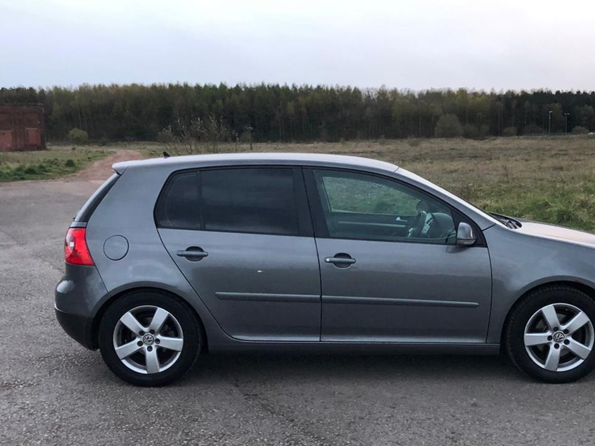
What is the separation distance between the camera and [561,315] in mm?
5004

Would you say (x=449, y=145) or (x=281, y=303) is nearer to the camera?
(x=281, y=303)

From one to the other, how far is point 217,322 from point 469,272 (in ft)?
5.82

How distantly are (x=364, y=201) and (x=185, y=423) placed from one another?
6.44 feet

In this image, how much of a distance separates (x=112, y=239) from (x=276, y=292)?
1.21 metres

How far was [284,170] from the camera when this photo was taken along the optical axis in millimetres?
5305

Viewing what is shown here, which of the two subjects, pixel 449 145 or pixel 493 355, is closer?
pixel 493 355

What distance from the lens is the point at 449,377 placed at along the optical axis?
5.21 m

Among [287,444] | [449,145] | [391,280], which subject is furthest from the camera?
[449,145]

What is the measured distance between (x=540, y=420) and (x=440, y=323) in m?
0.96

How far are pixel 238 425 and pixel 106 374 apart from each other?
1.54 meters

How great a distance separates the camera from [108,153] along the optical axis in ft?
173

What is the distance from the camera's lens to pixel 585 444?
158 inches

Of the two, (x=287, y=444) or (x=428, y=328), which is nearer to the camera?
(x=287, y=444)

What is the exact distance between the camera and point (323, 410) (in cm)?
466

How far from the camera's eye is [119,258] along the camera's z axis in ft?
16.9

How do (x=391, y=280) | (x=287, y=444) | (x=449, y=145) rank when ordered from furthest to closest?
(x=449, y=145) > (x=391, y=280) > (x=287, y=444)

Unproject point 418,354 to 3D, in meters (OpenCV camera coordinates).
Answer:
(0.86, 0.94, 5.15)

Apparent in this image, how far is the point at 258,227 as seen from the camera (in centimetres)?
516

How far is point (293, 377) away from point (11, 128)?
63.1 metres

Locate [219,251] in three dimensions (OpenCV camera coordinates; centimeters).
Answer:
(-53, 20, 509)

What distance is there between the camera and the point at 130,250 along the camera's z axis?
5163 millimetres

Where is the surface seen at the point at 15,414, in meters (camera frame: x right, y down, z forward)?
(-1.80, 1.22, 4.77)
